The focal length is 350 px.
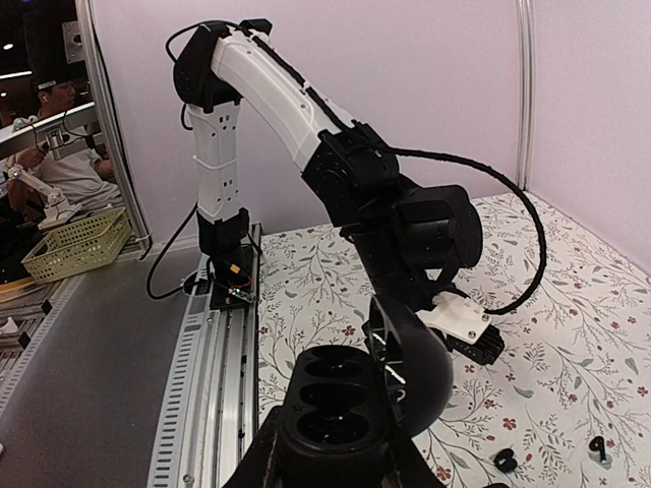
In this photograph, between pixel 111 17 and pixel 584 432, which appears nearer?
pixel 584 432

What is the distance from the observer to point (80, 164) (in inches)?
45.67

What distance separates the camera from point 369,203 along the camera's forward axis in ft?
1.012

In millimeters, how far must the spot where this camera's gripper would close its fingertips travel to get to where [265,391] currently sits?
347

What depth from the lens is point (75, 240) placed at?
888 mm

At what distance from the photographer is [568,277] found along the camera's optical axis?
502mm

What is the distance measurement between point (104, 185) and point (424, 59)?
4.336 ft

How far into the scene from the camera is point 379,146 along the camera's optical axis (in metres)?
0.314

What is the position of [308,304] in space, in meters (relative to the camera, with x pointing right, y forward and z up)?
(-0.029, 0.550, -0.099)

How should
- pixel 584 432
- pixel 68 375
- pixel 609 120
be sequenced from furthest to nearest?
pixel 609 120
pixel 68 375
pixel 584 432

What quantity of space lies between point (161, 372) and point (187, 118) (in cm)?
50.7

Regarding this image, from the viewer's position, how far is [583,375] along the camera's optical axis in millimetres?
335

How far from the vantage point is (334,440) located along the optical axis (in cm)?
6.2

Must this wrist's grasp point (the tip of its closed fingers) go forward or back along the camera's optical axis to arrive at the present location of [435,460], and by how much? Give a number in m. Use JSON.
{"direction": "forward", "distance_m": 0.202}

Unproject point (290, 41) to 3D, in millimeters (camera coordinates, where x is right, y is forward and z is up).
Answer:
(-77, 642, 422)

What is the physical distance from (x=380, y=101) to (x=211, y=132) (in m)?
0.443

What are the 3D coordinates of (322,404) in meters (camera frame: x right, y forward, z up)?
(-0.001, 0.081, -0.041)

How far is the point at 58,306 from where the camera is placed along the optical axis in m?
0.615

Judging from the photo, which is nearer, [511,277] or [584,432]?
[584,432]

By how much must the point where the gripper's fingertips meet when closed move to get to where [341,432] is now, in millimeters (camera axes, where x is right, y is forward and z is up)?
(2, -27, 12)

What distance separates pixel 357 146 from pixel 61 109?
835 mm

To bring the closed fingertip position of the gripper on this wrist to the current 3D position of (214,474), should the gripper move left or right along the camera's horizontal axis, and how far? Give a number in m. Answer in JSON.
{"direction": "left", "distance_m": 0.123}

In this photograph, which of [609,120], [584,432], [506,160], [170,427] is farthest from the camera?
[506,160]

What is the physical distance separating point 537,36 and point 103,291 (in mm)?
1191

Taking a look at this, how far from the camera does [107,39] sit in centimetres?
55.9

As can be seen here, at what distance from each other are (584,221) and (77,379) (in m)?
1.055

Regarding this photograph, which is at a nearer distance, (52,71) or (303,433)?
(303,433)
